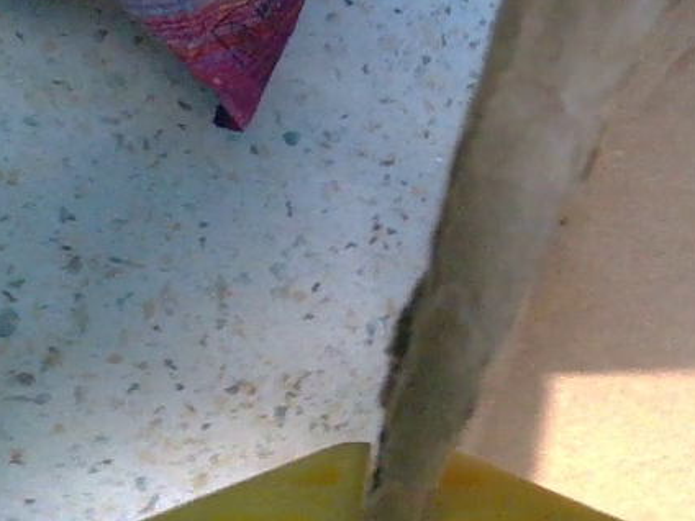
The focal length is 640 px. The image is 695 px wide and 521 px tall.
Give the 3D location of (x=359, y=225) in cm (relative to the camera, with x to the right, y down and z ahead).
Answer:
(0.3, -0.8, 14.1)

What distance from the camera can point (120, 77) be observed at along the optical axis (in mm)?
115

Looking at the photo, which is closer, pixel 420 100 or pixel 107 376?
pixel 107 376

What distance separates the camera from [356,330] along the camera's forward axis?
0.141 meters

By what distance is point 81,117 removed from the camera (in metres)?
0.112

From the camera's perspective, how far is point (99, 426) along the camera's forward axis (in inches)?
4.53

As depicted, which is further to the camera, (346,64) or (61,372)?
(346,64)

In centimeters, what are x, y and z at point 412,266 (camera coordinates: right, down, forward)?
(1.5, 0.1, 14.9)

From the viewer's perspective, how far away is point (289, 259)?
13.3 centimetres

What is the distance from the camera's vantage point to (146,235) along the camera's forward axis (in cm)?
11.8

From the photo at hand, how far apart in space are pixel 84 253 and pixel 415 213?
0.236 ft

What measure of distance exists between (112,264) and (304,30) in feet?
0.201

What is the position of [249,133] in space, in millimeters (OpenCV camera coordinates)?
(-19, -25, 127)

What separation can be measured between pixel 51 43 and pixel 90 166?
2.1 cm

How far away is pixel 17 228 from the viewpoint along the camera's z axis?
4.23 inches

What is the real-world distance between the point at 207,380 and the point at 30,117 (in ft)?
0.185

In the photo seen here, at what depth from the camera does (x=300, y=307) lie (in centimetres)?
13.4

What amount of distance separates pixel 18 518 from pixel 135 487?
0.062 ft

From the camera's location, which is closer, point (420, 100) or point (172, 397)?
point (172, 397)

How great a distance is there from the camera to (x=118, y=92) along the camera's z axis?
11.5cm

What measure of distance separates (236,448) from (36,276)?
0.050 m
